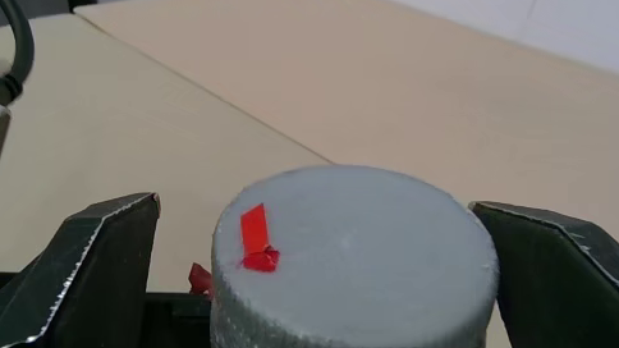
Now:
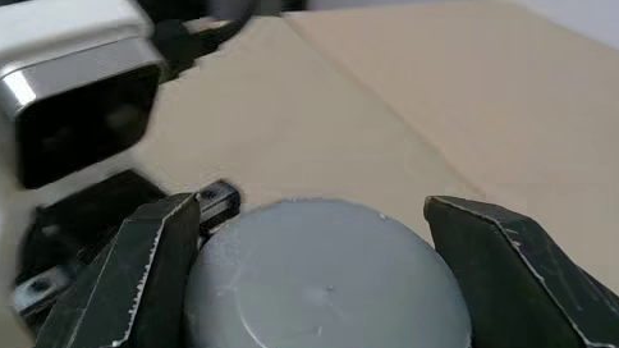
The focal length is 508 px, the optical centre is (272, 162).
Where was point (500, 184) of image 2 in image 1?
[337, 144]
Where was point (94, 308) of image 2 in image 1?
on the gripper
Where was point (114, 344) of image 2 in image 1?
on the gripper
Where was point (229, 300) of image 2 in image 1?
moved
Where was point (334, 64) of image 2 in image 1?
[144, 56]
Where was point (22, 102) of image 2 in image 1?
out of view
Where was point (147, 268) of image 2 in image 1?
on the gripper
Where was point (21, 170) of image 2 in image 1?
out of view
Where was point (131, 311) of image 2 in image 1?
on the gripper
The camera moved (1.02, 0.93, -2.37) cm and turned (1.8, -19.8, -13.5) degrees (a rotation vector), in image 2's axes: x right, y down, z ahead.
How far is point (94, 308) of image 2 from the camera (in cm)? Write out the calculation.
Match in image 1: it moves with the camera, so can't triangulate
Estimated depth ≈ 6.2 cm
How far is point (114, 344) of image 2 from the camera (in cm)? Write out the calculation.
Match in image 1: it moves with the camera, so can't triangulate
Estimated depth ≈ 5.8 cm
